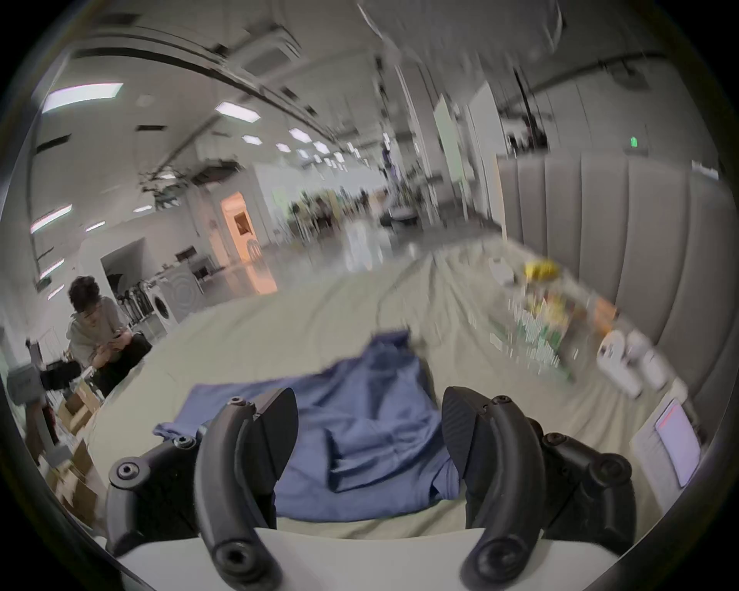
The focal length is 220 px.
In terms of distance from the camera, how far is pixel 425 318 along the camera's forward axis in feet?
1.817

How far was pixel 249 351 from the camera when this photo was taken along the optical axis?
0.579 m

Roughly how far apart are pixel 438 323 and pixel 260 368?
18.60 inches

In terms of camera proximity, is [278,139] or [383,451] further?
[278,139]

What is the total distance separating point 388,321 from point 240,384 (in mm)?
422

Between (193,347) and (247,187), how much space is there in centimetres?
702.6

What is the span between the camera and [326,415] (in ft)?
1.169

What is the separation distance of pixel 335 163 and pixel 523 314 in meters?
6.215

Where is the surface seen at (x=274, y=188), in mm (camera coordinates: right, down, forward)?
(-2706, -3047, 5371)

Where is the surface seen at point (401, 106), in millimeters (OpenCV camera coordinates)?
(807, -4857, 4187)

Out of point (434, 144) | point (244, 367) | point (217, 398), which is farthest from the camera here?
point (434, 144)

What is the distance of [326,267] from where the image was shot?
8.760 ft

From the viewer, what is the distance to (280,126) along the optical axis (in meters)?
5.239

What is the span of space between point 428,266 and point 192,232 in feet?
26.543

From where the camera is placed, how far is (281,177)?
209.06 inches

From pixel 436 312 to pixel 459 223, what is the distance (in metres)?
3.285

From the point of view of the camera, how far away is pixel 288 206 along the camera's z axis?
5.499 meters

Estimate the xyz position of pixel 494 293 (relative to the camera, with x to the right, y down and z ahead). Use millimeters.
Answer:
(355, -6, 560)

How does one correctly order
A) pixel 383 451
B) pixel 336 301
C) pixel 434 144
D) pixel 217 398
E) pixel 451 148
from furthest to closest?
pixel 434 144 > pixel 451 148 > pixel 336 301 > pixel 217 398 > pixel 383 451

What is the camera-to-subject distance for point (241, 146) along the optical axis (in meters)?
5.185

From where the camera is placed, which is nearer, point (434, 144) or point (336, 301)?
point (336, 301)

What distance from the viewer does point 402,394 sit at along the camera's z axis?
0.352 m

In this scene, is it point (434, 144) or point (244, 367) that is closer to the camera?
point (244, 367)
